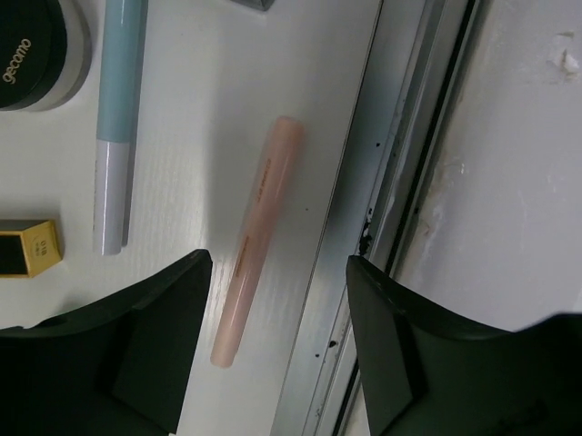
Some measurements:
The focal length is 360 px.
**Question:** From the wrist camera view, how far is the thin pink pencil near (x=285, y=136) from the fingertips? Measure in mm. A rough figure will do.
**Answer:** About 57 millimetres.

